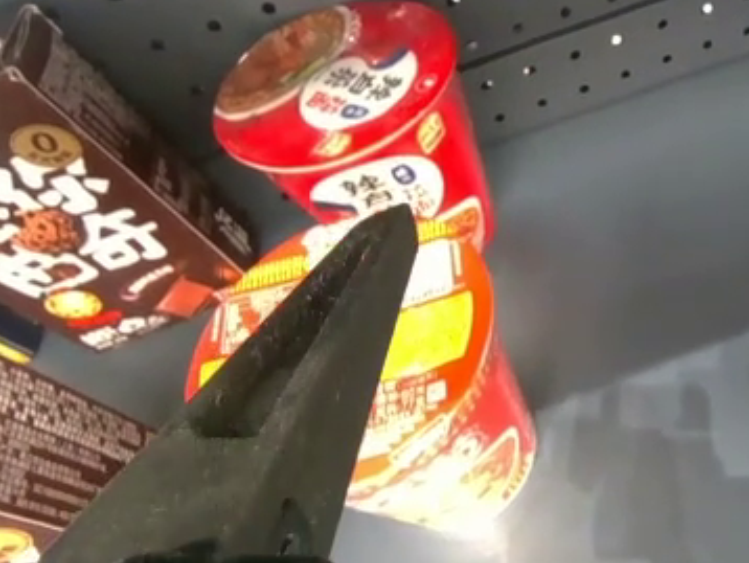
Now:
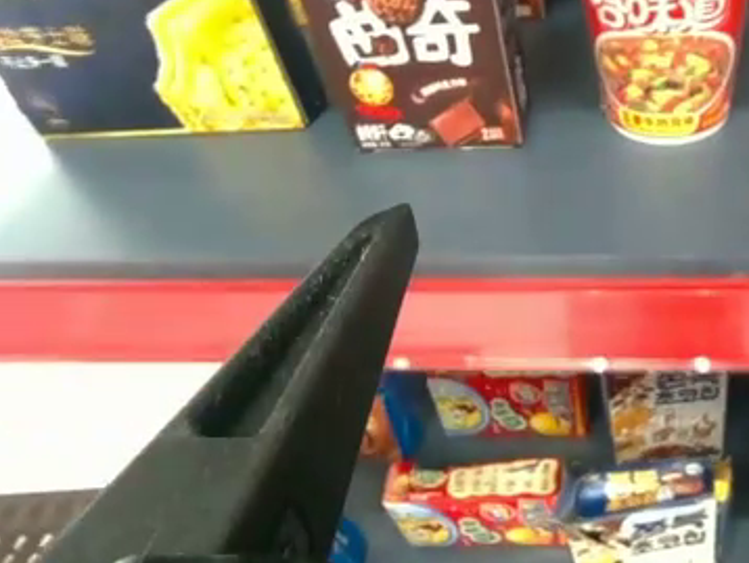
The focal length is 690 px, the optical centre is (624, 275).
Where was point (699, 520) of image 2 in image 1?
out of view
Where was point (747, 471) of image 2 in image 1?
hidden
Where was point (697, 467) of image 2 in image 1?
out of view
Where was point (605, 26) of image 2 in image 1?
hidden
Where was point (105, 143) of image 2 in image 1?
out of view
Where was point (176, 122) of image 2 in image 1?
out of view
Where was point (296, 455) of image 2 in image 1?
on the gripper
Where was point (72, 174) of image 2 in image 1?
out of view
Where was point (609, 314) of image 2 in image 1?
out of view
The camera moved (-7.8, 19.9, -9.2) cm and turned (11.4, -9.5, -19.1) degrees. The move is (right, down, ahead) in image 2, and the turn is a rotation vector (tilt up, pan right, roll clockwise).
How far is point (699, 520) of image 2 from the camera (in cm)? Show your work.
Same point in image 1: out of view, so can't triangulate
Depth by eye ≈ 49.3 cm
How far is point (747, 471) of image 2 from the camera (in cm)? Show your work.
Same point in image 1: hidden, so can't triangulate
Depth by eye ≈ 63.5 cm
